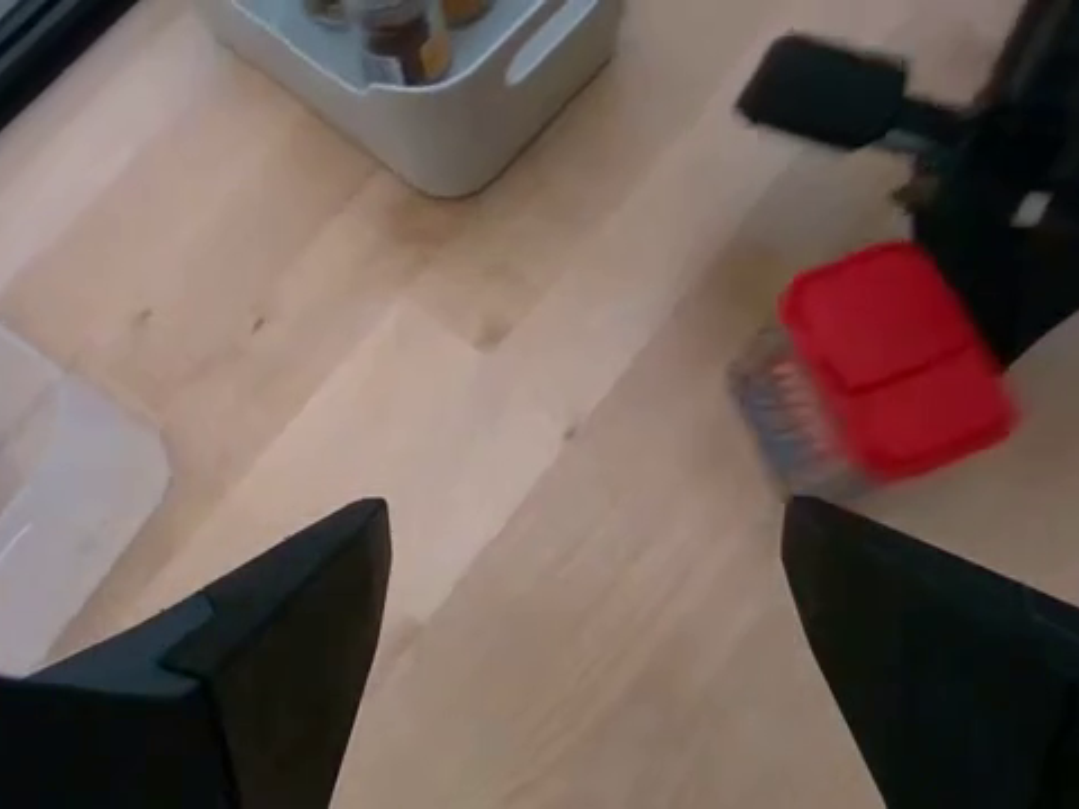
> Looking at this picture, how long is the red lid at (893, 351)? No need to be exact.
6 cm
